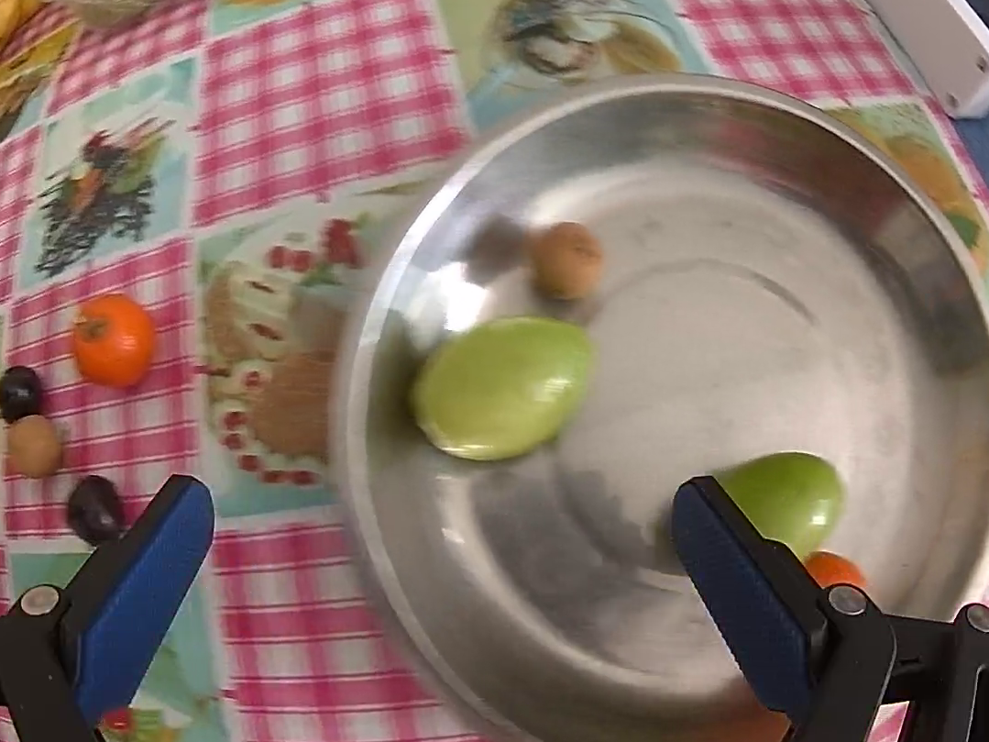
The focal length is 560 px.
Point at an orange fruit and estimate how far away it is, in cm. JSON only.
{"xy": [112, 326], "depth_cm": 18.4}
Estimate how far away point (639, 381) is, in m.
0.178
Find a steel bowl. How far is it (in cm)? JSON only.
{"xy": [785, 293], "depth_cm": 17.8}
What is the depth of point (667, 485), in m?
0.165
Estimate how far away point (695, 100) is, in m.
0.177
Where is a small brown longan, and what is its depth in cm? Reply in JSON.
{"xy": [565, 252], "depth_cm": 17.4}
